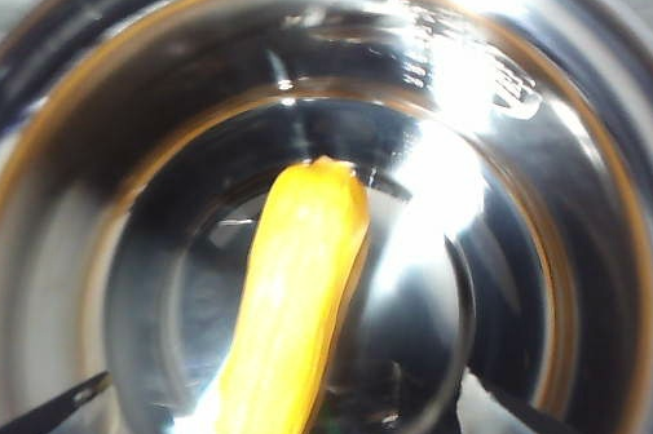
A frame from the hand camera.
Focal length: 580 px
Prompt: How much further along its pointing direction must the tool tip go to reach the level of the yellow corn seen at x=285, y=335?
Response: Around 6.2 centimeters

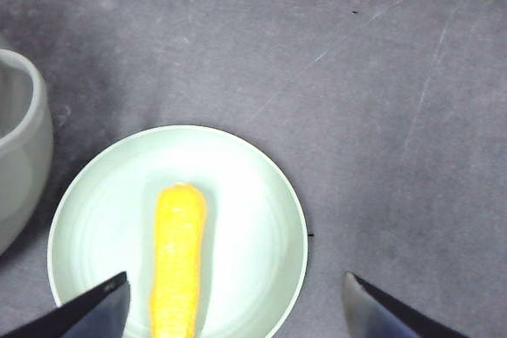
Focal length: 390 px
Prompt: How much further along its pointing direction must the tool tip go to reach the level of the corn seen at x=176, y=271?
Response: Around 13.2 centimeters

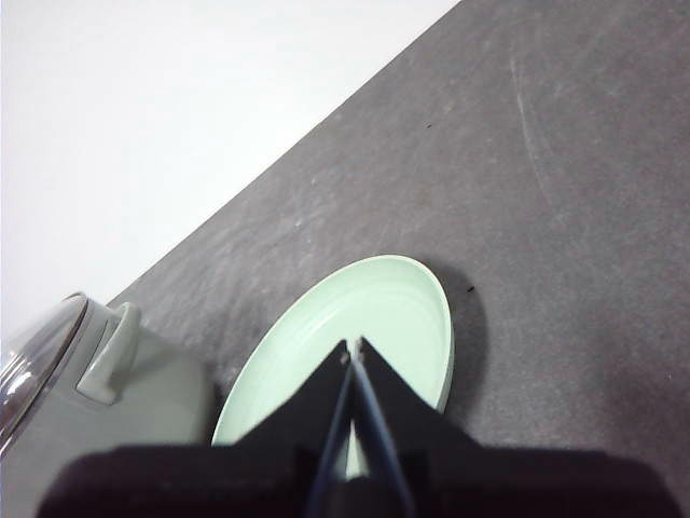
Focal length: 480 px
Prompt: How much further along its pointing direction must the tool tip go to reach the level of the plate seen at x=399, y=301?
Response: Around 17.9 centimeters

